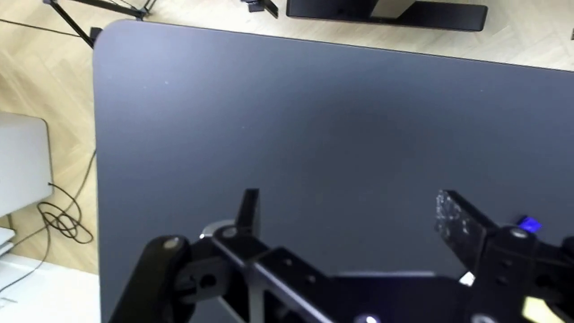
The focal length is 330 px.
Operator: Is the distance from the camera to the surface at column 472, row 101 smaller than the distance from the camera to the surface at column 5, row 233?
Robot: Yes
